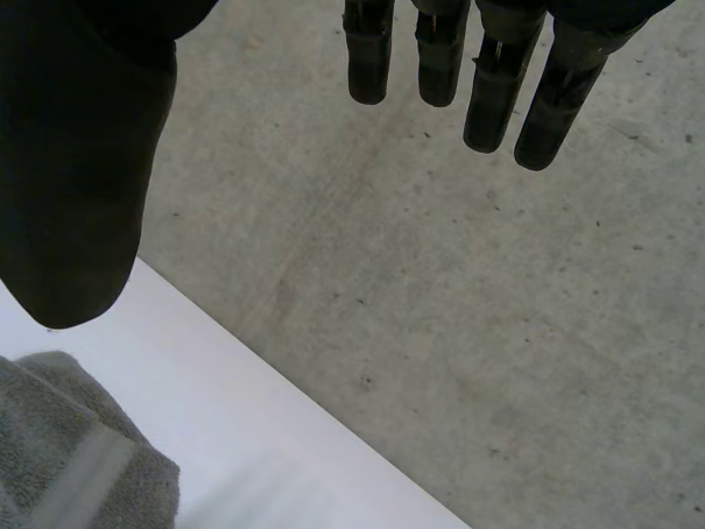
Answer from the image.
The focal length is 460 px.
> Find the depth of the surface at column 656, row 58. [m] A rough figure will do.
roughly 0.59 m
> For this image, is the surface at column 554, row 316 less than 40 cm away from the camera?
no
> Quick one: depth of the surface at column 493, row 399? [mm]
roughly 636 mm
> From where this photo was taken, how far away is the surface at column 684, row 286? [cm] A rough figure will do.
roughly 58 cm
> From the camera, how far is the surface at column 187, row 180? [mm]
roughly 765 mm
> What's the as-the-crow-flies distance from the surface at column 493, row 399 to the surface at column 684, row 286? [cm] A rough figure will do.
roughly 28 cm
